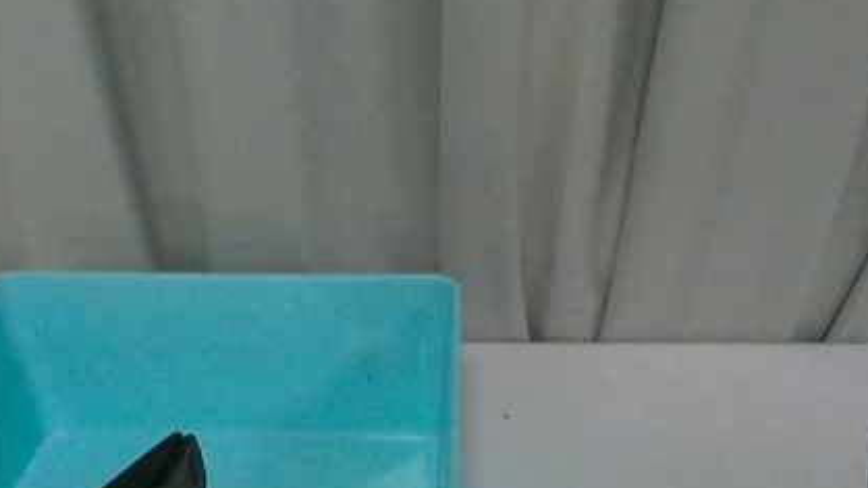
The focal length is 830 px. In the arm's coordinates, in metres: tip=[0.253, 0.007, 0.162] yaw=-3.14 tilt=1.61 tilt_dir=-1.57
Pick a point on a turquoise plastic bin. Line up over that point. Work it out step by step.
Turquoise plastic bin: at (314, 387)
Going straight down, the gripper lands: below the picture
Error right in the picture ≈ -0.078 m
Error up in the picture ≈ 0.289 m
Picture right, in the arm's axes = (cos(yaw), sin(yaw)) = (cos(-3.14), sin(-3.14)) = (-1.000, -0.002)
Picture up, in the arm's axes = (-sin(yaw), cos(yaw)) = (0.002, -1.000)
Move = error right × picture right + error up × picture up = -0.078 × (-1.000, -0.002) + 0.289 × (0.002, -1.000) = (0.079, -0.289) m
Goal = tip + move = (0.253, 0.007) + (0.079, -0.289) = (0.332, -0.282) m
Distance to move = √(0.079² + (-0.289)²) = 0.300 m
Already lined up (within 0.02 m)? 0.300 ≥ 0.02, so no
